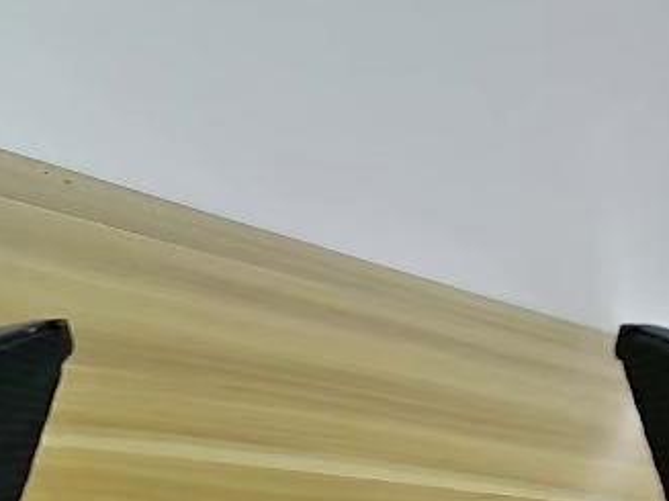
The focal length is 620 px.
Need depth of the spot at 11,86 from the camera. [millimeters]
557 millimeters
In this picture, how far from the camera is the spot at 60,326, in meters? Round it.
0.09 meters
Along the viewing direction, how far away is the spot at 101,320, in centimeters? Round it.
36 centimeters
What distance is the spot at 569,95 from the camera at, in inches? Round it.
29 inches
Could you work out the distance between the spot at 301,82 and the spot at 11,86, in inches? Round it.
11 inches
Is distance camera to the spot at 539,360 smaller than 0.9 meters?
yes
